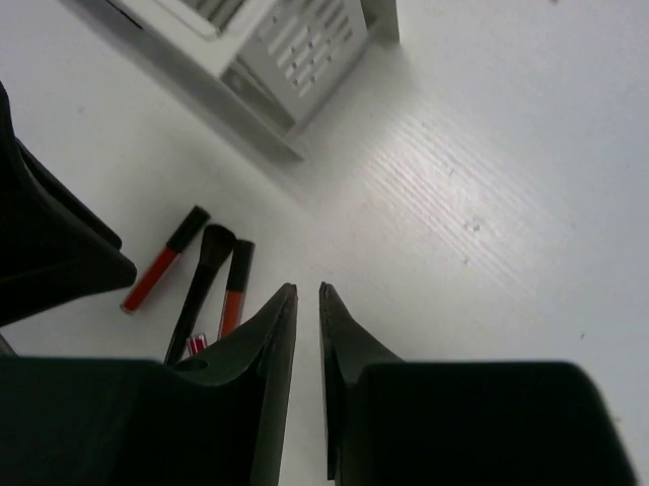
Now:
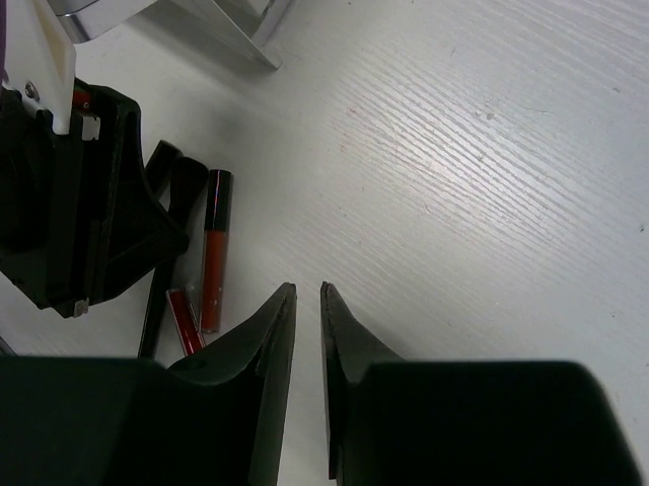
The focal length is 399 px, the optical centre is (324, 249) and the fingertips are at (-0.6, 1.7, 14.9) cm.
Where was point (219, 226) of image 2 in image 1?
[238, 287]
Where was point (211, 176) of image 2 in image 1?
[236, 245]
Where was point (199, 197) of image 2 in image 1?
[224, 263]
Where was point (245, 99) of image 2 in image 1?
[275, 183]
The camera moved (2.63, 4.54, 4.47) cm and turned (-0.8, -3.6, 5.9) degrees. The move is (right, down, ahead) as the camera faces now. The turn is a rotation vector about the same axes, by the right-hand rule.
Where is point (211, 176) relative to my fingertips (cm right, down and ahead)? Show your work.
Match in image 1: (236, 245)
Lens distortion: small
Corrected for the turn = (236, 245) rotated by (0.8, 3.6, -5.9) degrees = (262, 247)
Parallax in y = 247 − 176 = 71 px
Pixels from centre = 247 − 249 = -2 px
Depth = (focal length × move down − pixels from centre × move ahead) ÷ parallax = (399 × 4.54 − (-2) × 4.47) ÷ 71 = (1811.46 − (-8.94)) ÷ 71 = 1820.4 ÷ 71 = 25.6 cm
Right of the camera = (x − centre x) × depth ÷ focal length = (211 − 324) × 25.6 ÷ 399 = -7.3 cm
Down from the camera = (y − centre y) × depth ÷ focal length = (176 − 249) × 25.6 ÷ 399 = -4.7 cm
From the fingertips = (right, down, depth) − fingertips = (-7.3, -4.7, 25.6) − (-0.6, 1.7, 14.9) = (-6.7, -6.4, 10.7) cm
Would closing now pinch that exact spot? no
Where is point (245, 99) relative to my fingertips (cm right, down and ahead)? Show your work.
Match in image 1: (275, 183)
Lens distortion: small
Corrected for the turn = (275, 183) rotated by (0.8, 3.6, -5.9) degrees = (293, 182)
Parallax in y = 182 − 99 = 83 px
Pixels from centre = 182 − 249 = -67 px
Depth = (focal length × move down − pixels from centre × move ahead) ÷ parallax = (399 × 4.54 − (-67) × 4.47) ÷ 83 = (1811.46 − (-299.49)) ÷ 83 = 2110.95 ÷ 83 = 25.4 cm
Right of the camera = (x − centre x) × depth ÷ focal length = (245 − 324) × 25.4 ÷ 399 = -5.0 cm
Down from the camera = (y − centre y) × depth ÷ focal length = (99 − 249) × 25.4 ÷ 399 = -9.5 cm
From the fingertips = (right, down, depth) − fingertips = (-5.0, -9.5, 25.4) − (-0.6, 1.7, 14.9) = (-4.4, -11.2, 10.5) cm
Would closing now pinch that exact spot? no
